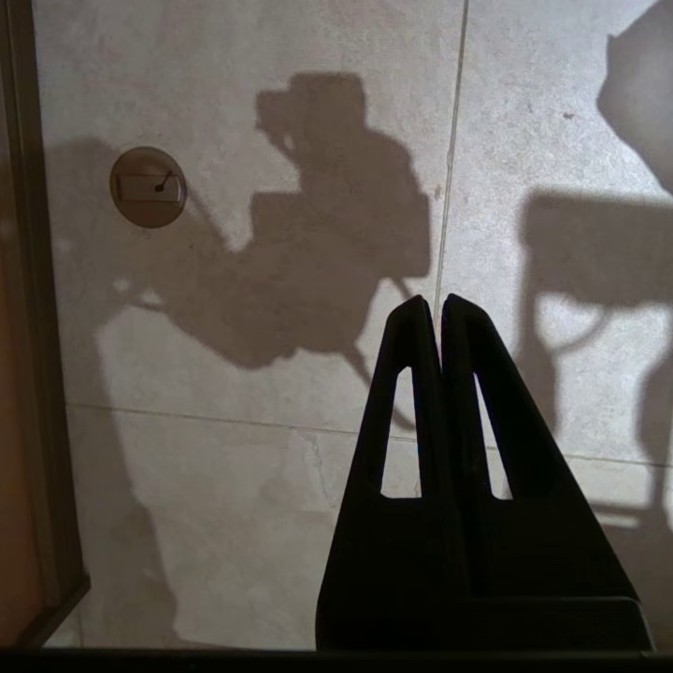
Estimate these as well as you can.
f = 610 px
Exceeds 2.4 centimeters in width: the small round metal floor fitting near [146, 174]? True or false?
True
